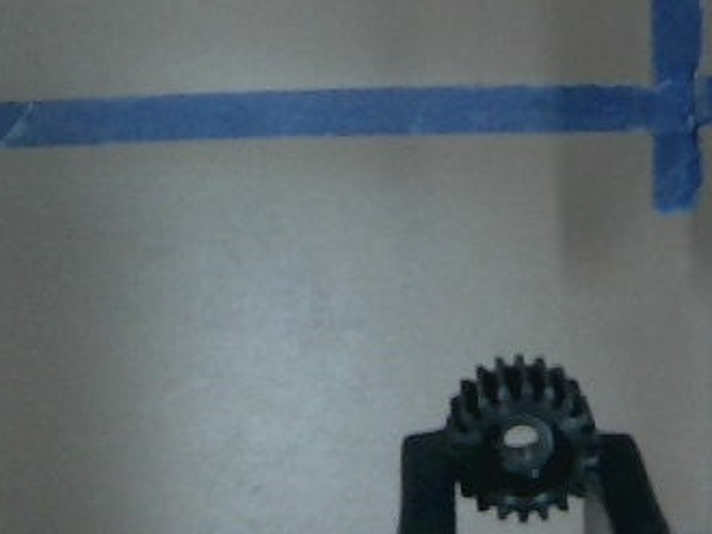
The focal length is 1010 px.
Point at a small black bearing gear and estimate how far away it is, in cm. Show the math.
Position in the image: (522, 437)
Endpoints: (500, 359), (544, 517)
Apparent span = sqrt((544 - 500)^2 + (517 - 359)^2) = 164 px
Physical span: about 2.5 cm
Depth = focal length * physical span / apparent span = 1010 * 2.5 / 164 = 15.4 cm
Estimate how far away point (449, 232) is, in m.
0.209
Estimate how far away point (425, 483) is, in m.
0.140
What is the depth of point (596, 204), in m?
0.204
